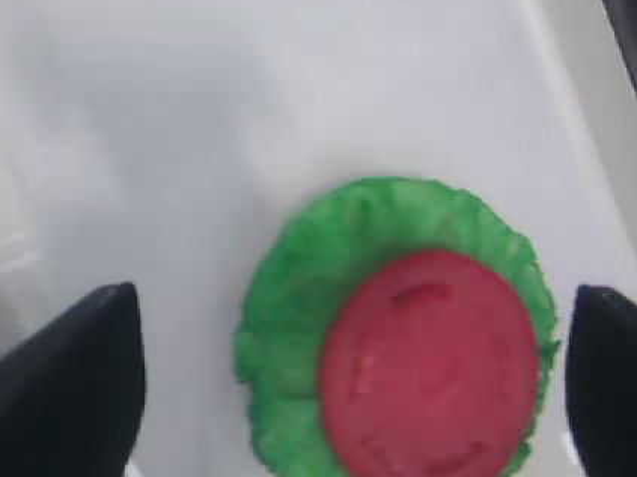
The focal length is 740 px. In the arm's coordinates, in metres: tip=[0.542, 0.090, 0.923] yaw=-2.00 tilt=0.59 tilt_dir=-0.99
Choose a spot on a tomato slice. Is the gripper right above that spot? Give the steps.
Tomato slice: pixel (431, 355)
Where the gripper would land: (212, 269)
Gap right in the image ~ 0.054 m
Gap up in the image ~ -0.022 m
Image right, in the arm's axes = (cos(yaw), sin(yaw)) = (cos(-2.00), sin(-2.00)) = (-0.416, -0.909)
Image up, in the arm's axes = (-sin(yaw), cos(yaw)) = (0.909, -0.416)
Move = gap right * image right + gap up * image up = 0.054 * (-0.416, -0.909) + (-0.022) * (0.909, -0.416) = (-0.042, -0.040) m
New position = tip + move = (0.542, 0.090) + (-0.042, -0.040) = (0.500, 0.050) m
Distance to move = sqrt((-0.042)**2 + (-0.040)**2) = 0.058 m
Lined up (within 0.02 m)? 0.058 >= 0.02, so no
